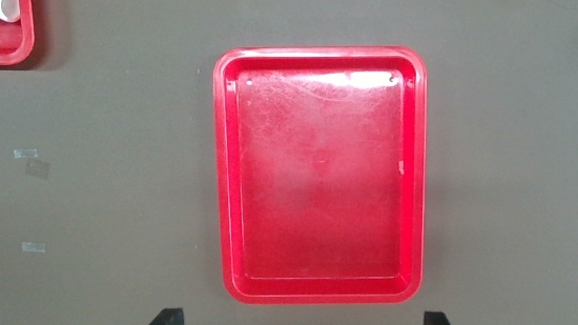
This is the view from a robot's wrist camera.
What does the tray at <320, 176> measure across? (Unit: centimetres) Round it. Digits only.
27
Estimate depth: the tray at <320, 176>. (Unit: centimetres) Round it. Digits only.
55
